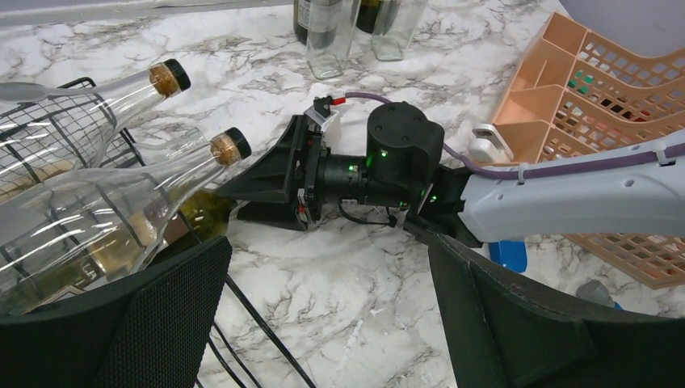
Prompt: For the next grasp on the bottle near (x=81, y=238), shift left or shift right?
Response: Left, as far as I can tell.

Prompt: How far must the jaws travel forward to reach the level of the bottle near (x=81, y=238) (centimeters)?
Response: 5.6 cm.

